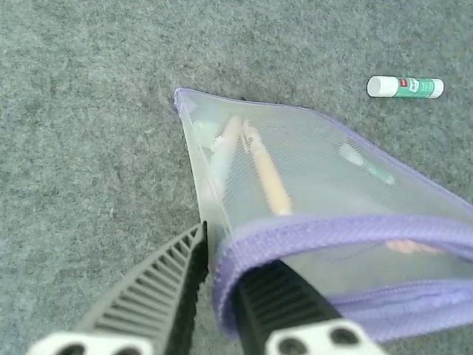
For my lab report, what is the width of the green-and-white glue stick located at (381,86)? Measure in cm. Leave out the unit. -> 1.9
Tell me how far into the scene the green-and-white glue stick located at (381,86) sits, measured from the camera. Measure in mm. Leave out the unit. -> 322
